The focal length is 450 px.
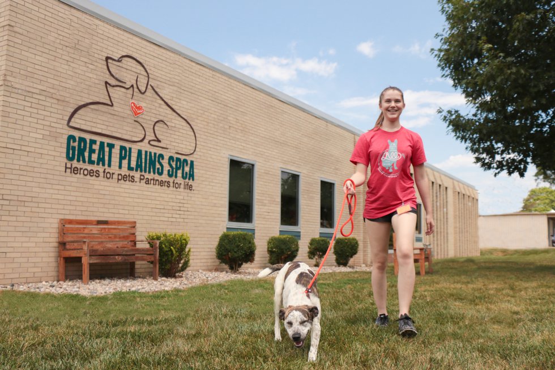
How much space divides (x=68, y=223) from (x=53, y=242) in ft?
1.31

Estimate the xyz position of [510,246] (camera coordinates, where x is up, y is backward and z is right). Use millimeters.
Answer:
(-5336, -39312, 20146)

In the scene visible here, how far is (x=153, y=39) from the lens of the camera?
10.2 metres

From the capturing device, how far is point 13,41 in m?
7.63

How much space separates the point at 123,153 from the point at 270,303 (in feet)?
16.5

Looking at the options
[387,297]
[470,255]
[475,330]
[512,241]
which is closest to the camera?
[475,330]

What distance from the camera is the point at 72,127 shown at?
8.35m

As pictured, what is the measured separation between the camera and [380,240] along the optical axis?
409cm

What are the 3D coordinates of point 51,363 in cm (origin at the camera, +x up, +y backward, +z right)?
(-111, -284, -141)

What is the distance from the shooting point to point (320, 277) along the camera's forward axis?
1001cm

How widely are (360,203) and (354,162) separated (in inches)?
542

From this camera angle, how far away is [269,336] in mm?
3662

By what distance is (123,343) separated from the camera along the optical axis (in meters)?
3.39

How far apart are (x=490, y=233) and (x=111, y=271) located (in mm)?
38699

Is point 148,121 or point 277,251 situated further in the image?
point 277,251

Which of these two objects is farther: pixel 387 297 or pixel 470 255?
pixel 470 255

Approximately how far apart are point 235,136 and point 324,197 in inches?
197

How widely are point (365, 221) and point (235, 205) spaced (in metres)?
8.01

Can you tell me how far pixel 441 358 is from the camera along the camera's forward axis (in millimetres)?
2975

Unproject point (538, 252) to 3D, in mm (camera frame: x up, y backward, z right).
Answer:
(-3670, -24766, 14203)

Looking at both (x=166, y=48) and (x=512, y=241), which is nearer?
(x=166, y=48)

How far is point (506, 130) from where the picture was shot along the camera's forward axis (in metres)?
11.3

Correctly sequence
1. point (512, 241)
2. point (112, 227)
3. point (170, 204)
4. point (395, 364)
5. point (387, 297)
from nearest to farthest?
point (395, 364)
point (387, 297)
point (112, 227)
point (170, 204)
point (512, 241)
